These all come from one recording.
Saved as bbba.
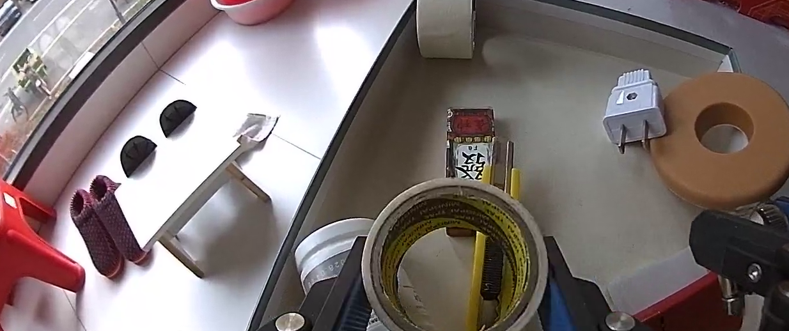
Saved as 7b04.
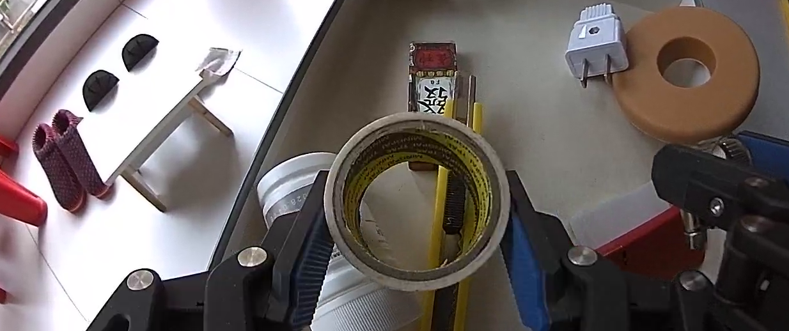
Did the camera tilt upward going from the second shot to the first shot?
yes
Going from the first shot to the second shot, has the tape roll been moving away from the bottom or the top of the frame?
the bottom
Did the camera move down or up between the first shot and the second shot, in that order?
down
